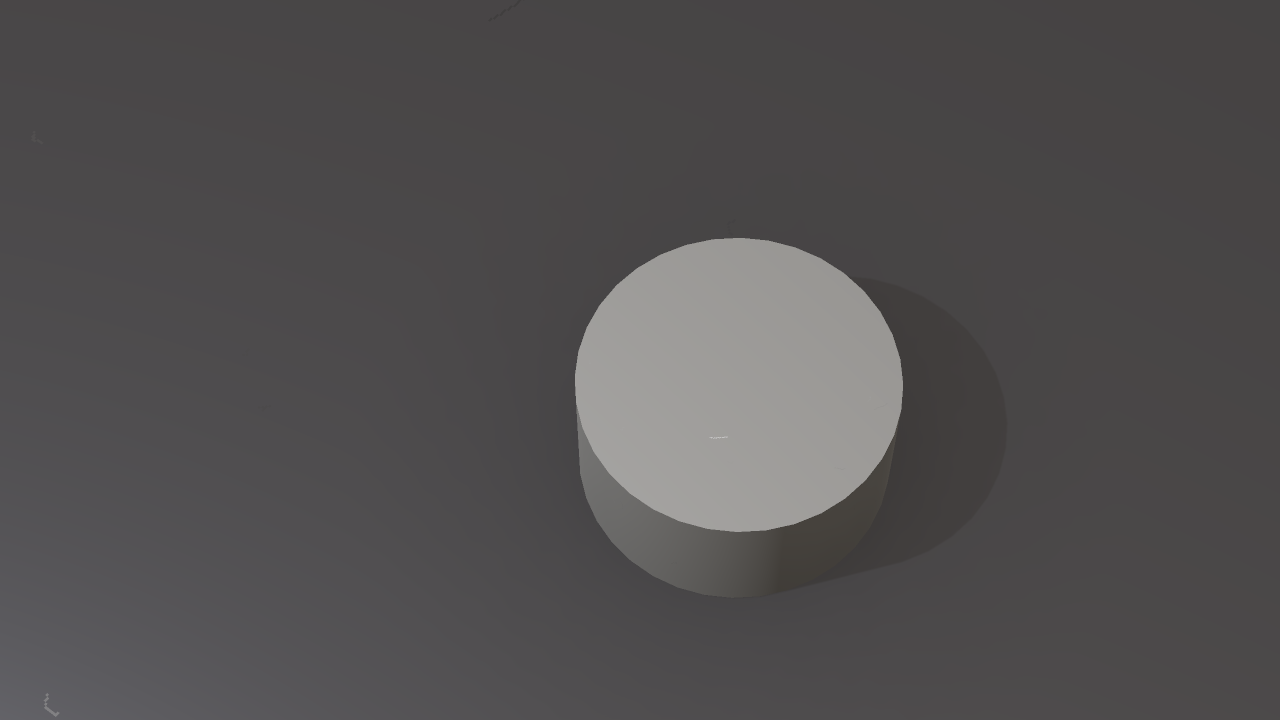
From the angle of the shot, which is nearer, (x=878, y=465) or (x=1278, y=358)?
(x=878, y=465)

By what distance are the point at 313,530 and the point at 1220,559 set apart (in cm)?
15.1

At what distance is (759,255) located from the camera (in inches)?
17.50

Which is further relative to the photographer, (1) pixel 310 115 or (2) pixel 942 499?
(1) pixel 310 115

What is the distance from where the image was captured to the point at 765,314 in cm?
44.0

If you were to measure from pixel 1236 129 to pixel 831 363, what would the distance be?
0.101 m

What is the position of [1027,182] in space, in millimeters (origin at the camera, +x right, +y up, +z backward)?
(69, 32, -483)

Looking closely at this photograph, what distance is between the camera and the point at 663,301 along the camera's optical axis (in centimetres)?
44.1

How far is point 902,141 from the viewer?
48.7 centimetres

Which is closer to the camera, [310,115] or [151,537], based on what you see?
[151,537]

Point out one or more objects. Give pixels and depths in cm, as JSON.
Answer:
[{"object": "cap", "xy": [737, 416], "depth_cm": 43.1}]

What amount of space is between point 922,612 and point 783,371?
0.155 ft

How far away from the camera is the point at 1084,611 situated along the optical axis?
1.462ft

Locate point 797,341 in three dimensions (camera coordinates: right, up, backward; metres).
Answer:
(0.025, 0.003, -0.437)

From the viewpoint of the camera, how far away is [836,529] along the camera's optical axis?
434 millimetres

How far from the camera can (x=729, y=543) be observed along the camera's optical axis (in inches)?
16.80

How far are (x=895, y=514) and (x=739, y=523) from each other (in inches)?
1.61

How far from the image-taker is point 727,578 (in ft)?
1.442
